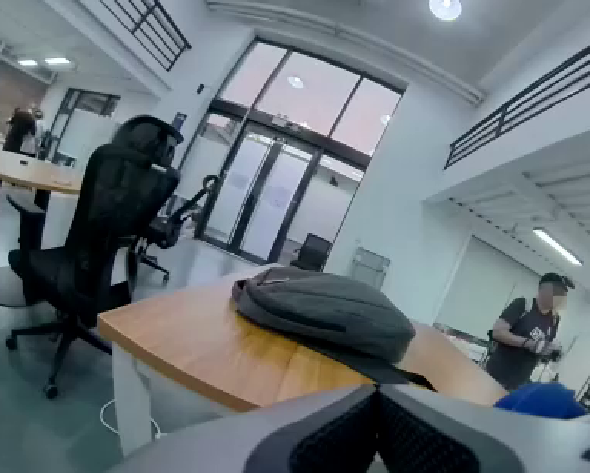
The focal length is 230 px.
<question>From this vantage point, how far off is point (458, 315)?
[1] 3.59 m
[2] 15.46 m
[3] 7.45 m</question>
<answer>1</answer>
<question>Which one is closer up, point (440, 358) or the backpack at (323, 307)?
[1] the backpack at (323, 307)
[2] point (440, 358)</question>
<answer>1</answer>
<question>How far away does point (172, 338) sit from the point where this was shot?
[1] 0.76 m
[2] 0.36 m
[3] 1.11 m
[4] 0.53 m</question>
<answer>2</answer>
<question>Estimate depth: point (255, 77).
[1] 2.62 m
[2] 4.87 m</question>
<answer>2</answer>
<question>How much distance lies between point (580, 238) and the backpack at (323, 307), point to point?
[1] 3.70 m
[2] 2.25 m</question>
<answer>1</answer>
<question>Need to know if point (341, 88) is further from the camera than point (580, 238).
[1] Yes
[2] No</question>
<answer>1</answer>
